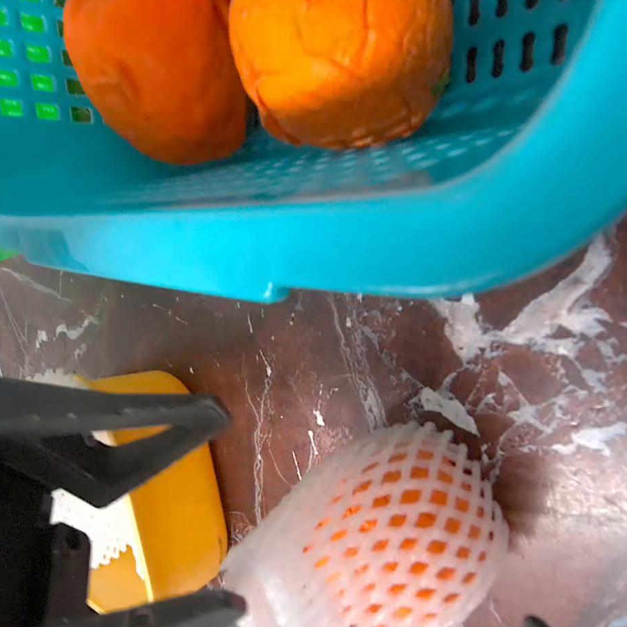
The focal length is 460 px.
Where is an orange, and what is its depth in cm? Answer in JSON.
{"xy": [339, 29], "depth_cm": 11.5}
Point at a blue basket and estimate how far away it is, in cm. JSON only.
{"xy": [599, 48], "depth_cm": 4.4}
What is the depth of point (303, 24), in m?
0.117
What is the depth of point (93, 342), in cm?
41.4
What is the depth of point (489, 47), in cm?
14.4
